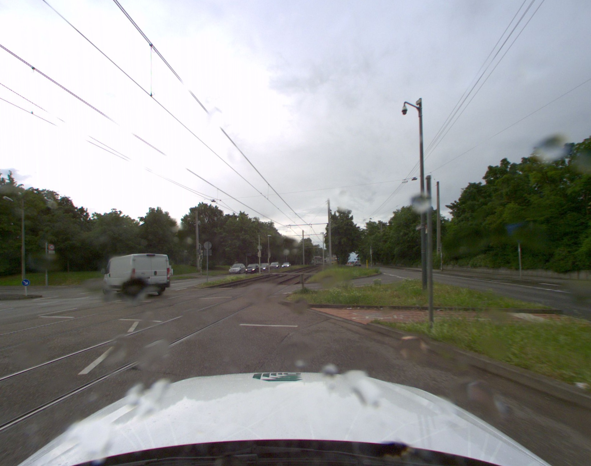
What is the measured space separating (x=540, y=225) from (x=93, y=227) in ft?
166

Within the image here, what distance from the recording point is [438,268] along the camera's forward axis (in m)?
42.3

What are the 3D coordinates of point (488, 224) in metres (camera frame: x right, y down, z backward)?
(16.97, -0.58, -27.85)

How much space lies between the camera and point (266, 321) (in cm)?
756

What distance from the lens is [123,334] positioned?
6.26 m

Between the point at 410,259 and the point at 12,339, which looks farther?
the point at 410,259

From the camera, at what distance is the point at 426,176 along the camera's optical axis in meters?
5.97

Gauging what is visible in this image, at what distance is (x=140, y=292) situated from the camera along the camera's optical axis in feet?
45.0

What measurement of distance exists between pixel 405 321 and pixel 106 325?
7.40 m

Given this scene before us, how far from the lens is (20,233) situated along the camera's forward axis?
35.4 metres

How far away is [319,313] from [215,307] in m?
4.09

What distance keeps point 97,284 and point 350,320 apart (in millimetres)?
31402

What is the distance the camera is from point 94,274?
33.6m

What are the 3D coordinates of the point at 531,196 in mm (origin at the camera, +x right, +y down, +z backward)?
(17862, -2624, -24390)

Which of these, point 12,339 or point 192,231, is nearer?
point 12,339

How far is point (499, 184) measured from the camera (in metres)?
26.3

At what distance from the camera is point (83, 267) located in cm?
3834

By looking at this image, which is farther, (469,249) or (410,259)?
(410,259)

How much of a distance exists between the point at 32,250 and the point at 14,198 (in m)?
7.05

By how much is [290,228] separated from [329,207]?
22.1ft

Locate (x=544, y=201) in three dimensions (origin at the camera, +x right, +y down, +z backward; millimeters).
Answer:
(18392, -2207, -23833)

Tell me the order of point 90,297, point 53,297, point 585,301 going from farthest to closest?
point 53,297 → point 90,297 → point 585,301

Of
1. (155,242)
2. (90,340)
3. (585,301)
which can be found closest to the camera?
(90,340)
